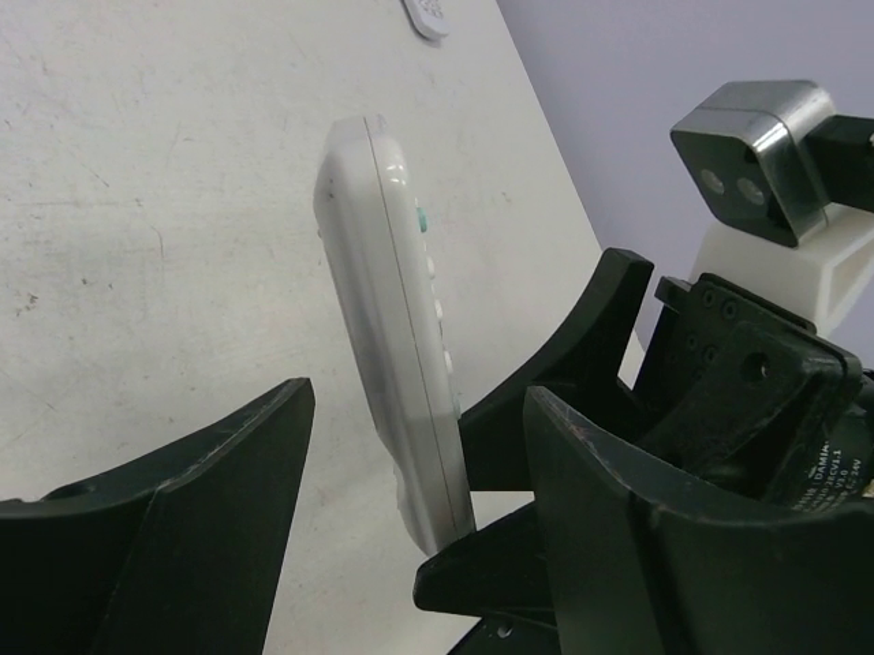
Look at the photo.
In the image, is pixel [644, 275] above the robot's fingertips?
Yes.
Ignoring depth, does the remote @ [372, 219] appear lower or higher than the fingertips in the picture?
Higher.
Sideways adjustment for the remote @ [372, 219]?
7 mm left.
